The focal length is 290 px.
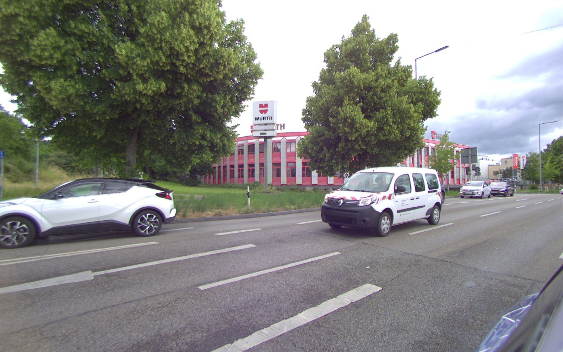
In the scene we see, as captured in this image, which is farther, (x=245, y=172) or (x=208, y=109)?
(x=245, y=172)

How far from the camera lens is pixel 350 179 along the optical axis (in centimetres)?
914

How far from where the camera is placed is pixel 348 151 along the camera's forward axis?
19645 millimetres

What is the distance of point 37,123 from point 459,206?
18840 mm

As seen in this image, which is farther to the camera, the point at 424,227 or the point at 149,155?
the point at 149,155

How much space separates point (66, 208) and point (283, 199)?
8.84 metres

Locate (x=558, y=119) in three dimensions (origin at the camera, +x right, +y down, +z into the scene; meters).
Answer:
(45.01, -8.22, 46.66)

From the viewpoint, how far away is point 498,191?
28.4 m

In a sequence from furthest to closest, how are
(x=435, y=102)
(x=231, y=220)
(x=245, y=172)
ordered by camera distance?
(x=245, y=172)
(x=435, y=102)
(x=231, y=220)

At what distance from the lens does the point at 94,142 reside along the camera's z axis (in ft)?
38.6

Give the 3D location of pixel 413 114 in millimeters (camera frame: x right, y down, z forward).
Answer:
(7856, -3229, 16805)

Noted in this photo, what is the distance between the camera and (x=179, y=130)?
1149 cm

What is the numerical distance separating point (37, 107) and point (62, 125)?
101 cm

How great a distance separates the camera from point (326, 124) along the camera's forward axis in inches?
783

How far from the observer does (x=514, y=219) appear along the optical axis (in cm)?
1038

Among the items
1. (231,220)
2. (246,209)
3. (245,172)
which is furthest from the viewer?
(245,172)

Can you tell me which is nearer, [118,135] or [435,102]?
[118,135]

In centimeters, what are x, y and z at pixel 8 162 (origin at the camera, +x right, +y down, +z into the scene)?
(-2196, -76, 2376)

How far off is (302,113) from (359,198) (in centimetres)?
1608

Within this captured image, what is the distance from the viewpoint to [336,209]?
782 cm

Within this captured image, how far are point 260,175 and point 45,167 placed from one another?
24243 mm

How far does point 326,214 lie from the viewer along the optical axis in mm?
8307

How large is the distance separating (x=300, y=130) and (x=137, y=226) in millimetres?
34075
